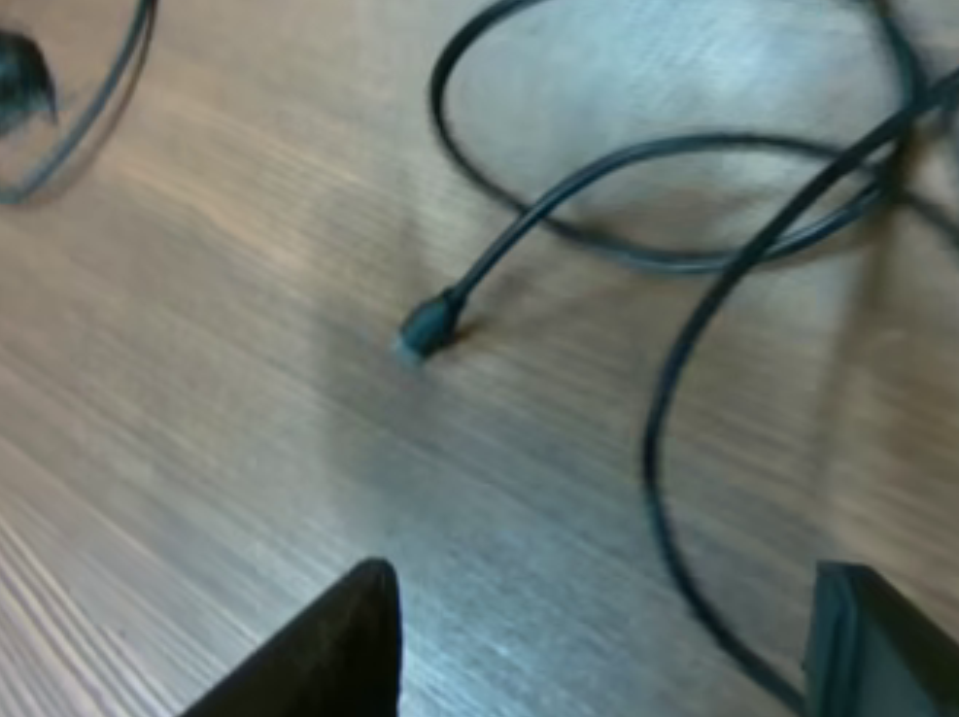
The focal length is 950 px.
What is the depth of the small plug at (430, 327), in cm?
23.8
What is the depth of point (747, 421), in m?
0.189
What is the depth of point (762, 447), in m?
0.186
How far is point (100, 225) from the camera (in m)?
0.314
